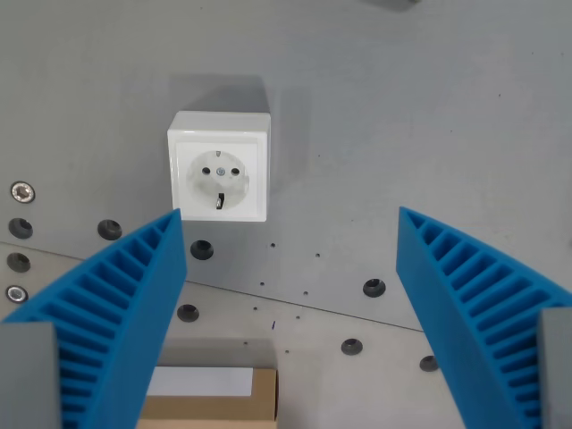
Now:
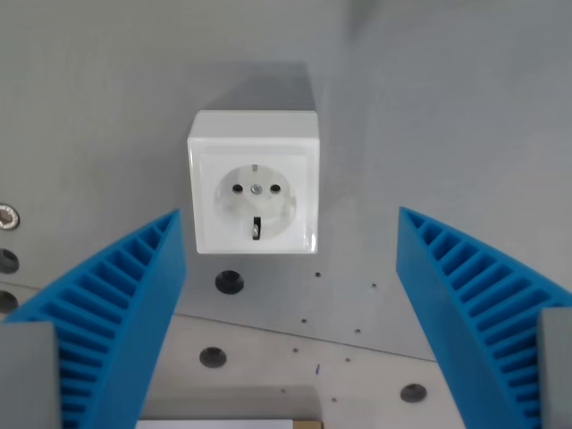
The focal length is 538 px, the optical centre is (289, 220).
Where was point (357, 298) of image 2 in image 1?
[305, 265]
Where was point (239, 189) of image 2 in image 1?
[208, 171]
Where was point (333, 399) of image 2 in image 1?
[287, 351]
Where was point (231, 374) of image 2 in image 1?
[202, 327]
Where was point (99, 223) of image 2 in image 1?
[98, 199]
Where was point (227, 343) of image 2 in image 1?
[199, 301]
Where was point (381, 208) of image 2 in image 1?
[321, 191]
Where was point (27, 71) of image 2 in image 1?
[46, 78]
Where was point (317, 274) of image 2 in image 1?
[273, 245]
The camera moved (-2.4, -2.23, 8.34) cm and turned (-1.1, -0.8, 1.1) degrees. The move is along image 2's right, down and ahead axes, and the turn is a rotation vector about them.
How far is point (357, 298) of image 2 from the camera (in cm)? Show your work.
Same point in image 1: (305, 265)
Lens distortion: small
Corrected for the turn = (305, 265) rotated by (1.1, 0.8, -1.1) degrees = (313, 254)
Shift in x = 313 - 357 = -44 px
Pixels from centre = 313 - 289 = 24 px
Depth = (focal length * move right - pixels from centre * move ahead) / shift = (538 * (-2.4) - 24 * 8.34) / (-44) = (-1291.2 - 200.16) / (-44) = -1491.36 / (-44) = 33.9 cm
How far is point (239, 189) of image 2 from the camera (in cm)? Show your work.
Same point in image 1: (208, 171)
Lens distortion: small
Corrected for the turn = (208, 171) rotated by (1.1, 0.8, -1.1) degrees = (214, 162)
Shift in y = 162 - 189 = -27 px
Pixels from centre = 162 - 220 = -58 px
Depth = (focal length * move down - pixels from centre * move ahead) / shift = (538 * (-2.23) - (-58) * 8.34) / (-27) = (-1199.74 - (-483.72)) / (-27) = -716.02 / (-27) = 26.5 cm
